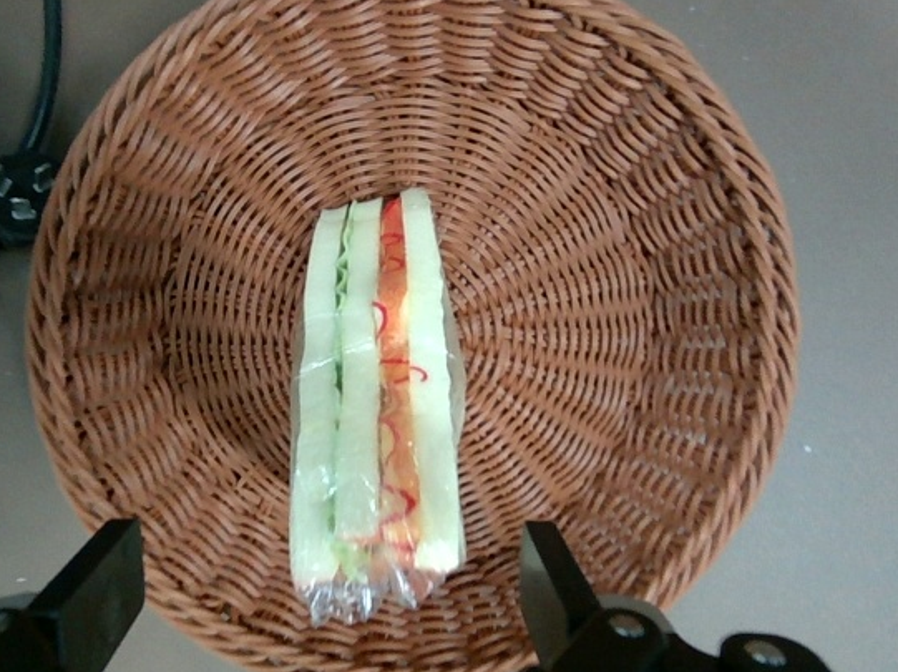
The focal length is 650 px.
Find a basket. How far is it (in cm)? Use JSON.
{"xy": [629, 251], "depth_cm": 28.1}
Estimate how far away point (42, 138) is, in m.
0.279
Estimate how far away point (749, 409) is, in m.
0.250
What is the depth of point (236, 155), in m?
0.275
